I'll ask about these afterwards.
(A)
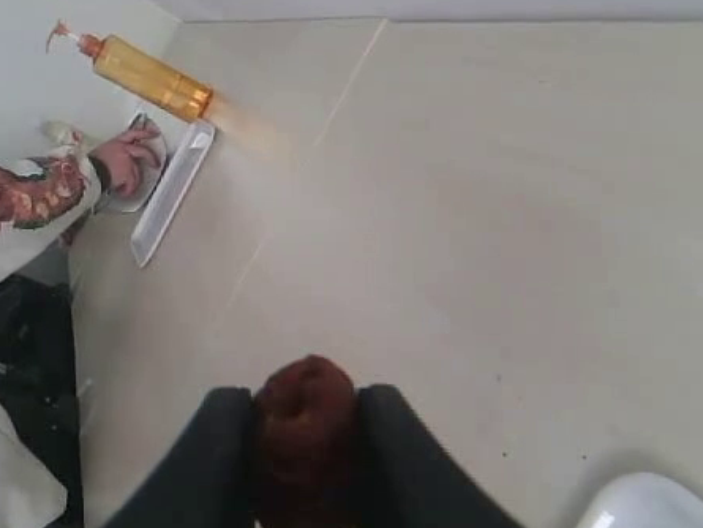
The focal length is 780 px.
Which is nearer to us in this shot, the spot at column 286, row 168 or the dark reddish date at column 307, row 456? the dark reddish date at column 307, row 456
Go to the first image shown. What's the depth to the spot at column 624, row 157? 44.6 centimetres
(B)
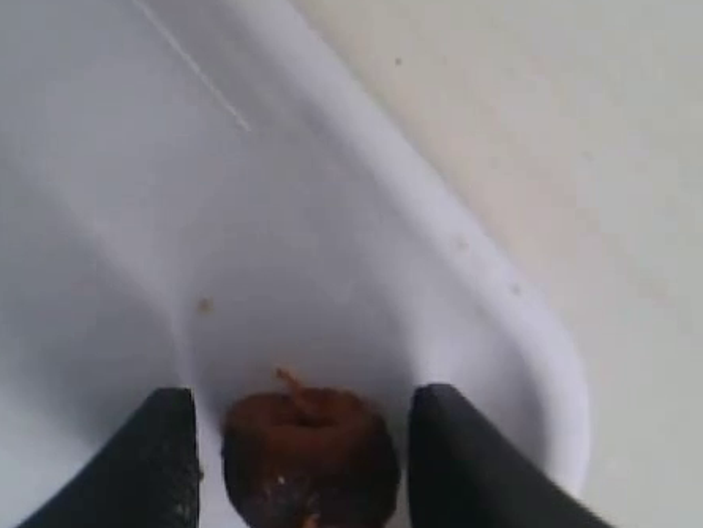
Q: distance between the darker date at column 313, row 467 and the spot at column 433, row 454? 1.7 centimetres
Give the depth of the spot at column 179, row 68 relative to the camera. 12.1 centimetres
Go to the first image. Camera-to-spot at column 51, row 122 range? 162.7 centimetres
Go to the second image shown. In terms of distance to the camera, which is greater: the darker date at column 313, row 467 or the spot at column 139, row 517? the darker date at column 313, row 467
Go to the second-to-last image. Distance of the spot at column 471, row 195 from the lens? 54.6 centimetres
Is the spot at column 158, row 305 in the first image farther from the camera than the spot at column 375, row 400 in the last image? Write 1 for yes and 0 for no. 1
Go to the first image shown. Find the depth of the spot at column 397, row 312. 56.1 centimetres
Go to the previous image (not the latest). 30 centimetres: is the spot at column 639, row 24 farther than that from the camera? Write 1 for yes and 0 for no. 1
